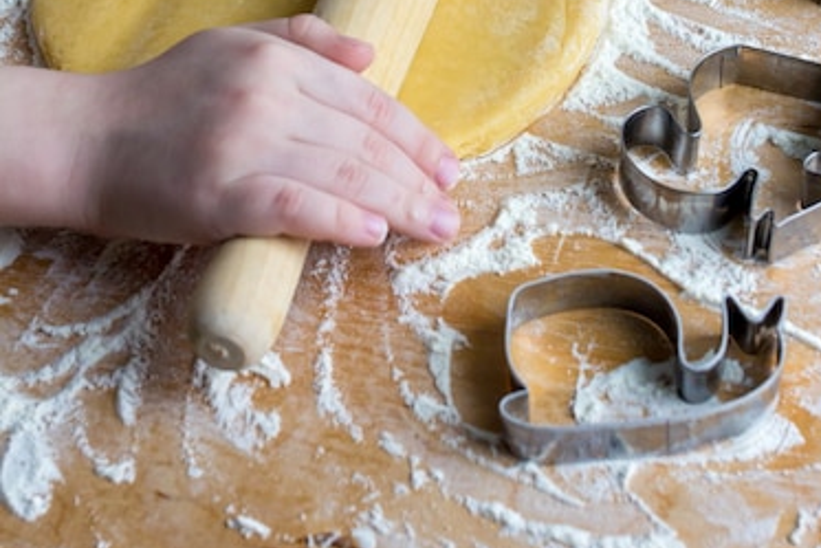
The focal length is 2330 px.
- range to the wooden rolling pin at pixel [364, 9]: 91.8 centimetres.
- the metal cookie cutter at pixel [687, 377] span: 9.7 centimetres.
- measured depth of the metal cookie cutter at pixel [687, 377]: 83.4 centimetres.
- the metal cookie cutter at pixel [687, 377] width, estimated: 6.3 centimetres.
